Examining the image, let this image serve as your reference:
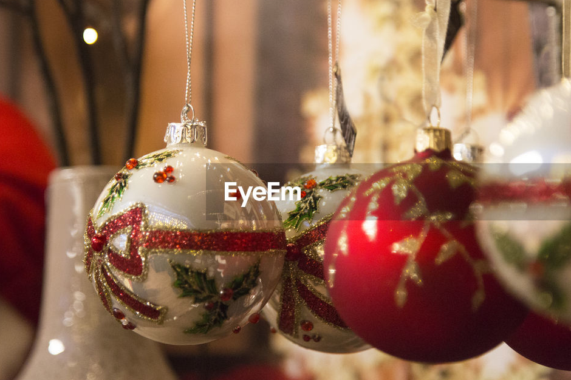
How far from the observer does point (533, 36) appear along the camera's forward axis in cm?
87

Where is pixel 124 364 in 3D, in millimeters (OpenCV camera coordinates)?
(-182, 197, 761)

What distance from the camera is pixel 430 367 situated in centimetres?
95

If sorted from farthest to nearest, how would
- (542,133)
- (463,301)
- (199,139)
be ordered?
(199,139) > (463,301) > (542,133)

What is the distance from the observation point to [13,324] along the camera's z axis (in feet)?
3.40

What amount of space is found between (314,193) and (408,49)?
0.59 metres

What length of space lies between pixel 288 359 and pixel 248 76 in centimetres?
48

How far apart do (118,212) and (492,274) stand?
23 centimetres

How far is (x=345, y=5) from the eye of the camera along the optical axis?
1.06 m

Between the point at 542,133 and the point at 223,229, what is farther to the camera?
the point at 223,229

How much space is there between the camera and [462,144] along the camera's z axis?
58 centimetres

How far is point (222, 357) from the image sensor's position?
1.14 meters

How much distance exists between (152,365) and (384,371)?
0.38m

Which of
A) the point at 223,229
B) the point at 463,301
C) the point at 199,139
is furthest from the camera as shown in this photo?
the point at 199,139

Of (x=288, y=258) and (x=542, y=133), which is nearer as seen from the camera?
(x=542, y=133)

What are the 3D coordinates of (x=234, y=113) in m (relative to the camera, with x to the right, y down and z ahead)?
(-0.09, -0.13, 1.15)

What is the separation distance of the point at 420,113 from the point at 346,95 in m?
0.12

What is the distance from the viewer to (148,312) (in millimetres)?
415

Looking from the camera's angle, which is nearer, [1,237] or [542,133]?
[542,133]

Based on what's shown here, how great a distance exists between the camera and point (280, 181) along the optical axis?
3.57ft

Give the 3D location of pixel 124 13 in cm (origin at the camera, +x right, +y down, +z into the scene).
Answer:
(-30, -33, 126)

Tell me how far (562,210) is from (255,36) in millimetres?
955

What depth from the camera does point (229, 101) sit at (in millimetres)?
1159
